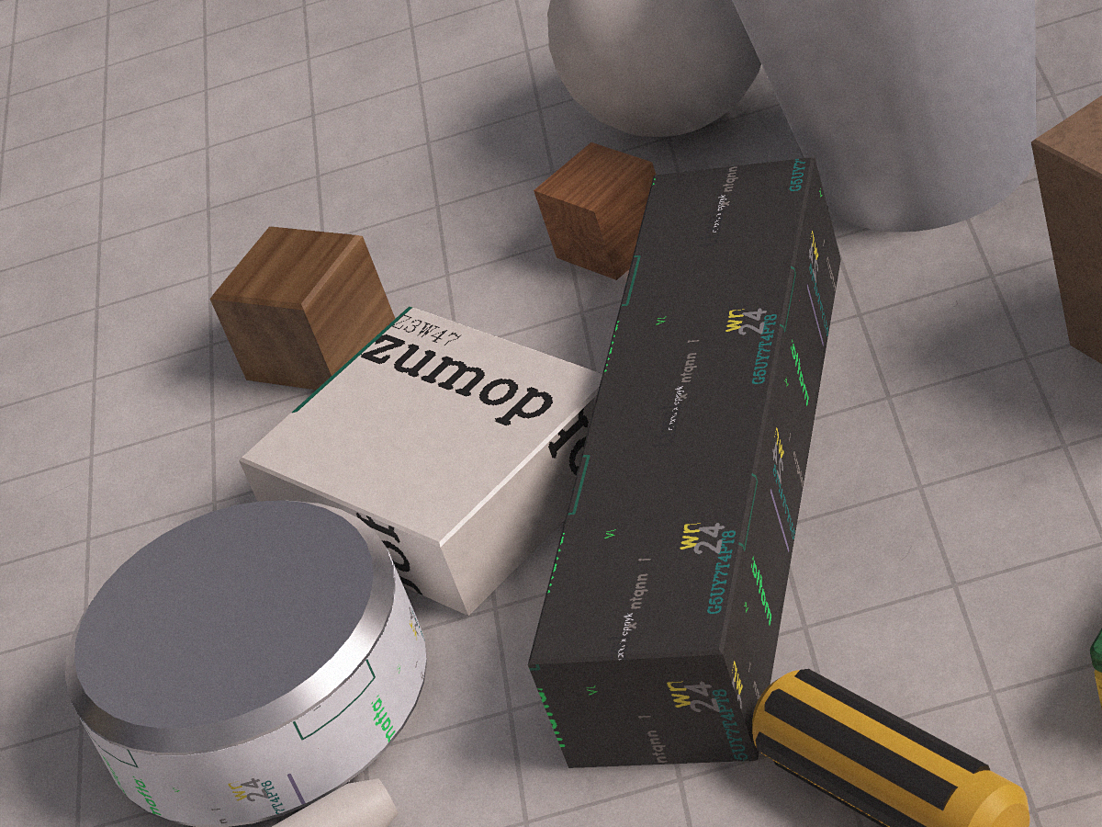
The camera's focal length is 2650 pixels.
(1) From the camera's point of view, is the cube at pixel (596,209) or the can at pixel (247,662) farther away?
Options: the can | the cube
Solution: the cube
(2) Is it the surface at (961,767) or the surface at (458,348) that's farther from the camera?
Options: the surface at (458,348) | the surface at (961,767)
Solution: the surface at (458,348)
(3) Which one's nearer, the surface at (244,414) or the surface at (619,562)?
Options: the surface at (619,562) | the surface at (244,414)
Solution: the surface at (619,562)
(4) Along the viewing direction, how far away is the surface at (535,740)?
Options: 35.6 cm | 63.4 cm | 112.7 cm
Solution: 63.4 cm
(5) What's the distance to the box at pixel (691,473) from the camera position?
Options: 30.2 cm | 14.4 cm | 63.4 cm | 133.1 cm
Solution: 63.4 cm
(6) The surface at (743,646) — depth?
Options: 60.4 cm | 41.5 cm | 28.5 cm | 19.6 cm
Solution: 60.4 cm
